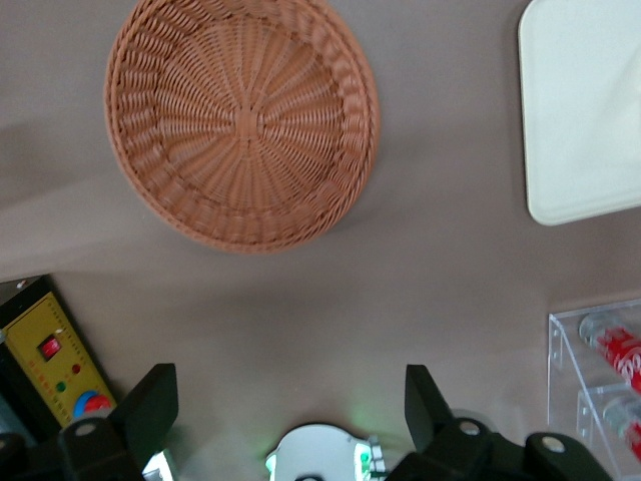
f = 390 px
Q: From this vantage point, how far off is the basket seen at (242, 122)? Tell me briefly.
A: Close to 45.0 cm.
